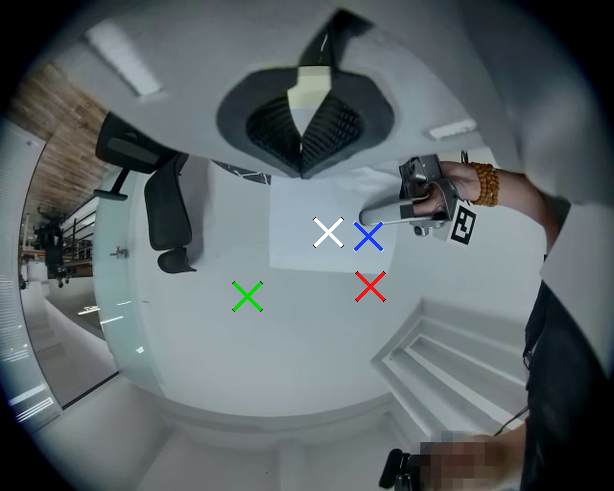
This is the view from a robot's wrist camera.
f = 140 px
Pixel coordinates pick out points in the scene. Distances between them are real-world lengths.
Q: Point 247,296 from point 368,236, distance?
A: 94 centimetres.
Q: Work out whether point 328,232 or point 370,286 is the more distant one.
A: Point 370,286.
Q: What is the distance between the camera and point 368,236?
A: 22 centimetres.
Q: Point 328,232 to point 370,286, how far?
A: 98 centimetres.
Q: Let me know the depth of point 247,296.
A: 93 centimetres.
